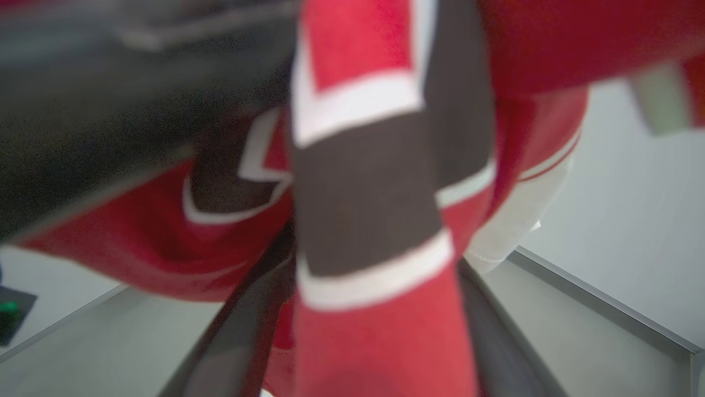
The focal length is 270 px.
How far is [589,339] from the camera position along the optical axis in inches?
21.57

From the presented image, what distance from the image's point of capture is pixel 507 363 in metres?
0.055

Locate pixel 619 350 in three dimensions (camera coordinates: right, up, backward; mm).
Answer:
(552, -278, -525)

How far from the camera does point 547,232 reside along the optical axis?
587mm

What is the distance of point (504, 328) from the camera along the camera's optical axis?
0.201 feet

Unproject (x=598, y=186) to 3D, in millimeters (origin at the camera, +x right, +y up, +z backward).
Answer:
(448, 57, -476)

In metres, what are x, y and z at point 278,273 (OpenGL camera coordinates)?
(-0.022, -0.016, -0.077)

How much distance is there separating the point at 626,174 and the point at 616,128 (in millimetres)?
82

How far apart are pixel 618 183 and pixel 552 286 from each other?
1.008 feet

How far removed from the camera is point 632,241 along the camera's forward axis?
0.474 meters

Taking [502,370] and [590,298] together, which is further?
[590,298]

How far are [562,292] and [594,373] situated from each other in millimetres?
190

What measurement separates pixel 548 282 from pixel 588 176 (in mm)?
305

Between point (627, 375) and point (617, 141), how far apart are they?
453 millimetres

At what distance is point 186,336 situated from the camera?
568 millimetres

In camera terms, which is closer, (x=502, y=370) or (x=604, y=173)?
(x=502, y=370)

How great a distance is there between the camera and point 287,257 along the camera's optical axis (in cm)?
8.2

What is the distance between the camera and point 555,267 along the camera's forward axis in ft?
2.018

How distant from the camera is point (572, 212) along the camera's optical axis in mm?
529

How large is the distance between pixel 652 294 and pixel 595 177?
26.4 centimetres

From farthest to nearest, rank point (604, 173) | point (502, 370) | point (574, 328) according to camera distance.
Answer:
point (574, 328), point (604, 173), point (502, 370)

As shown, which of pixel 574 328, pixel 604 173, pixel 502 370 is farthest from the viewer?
pixel 574 328

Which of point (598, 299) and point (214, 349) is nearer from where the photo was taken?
point (214, 349)
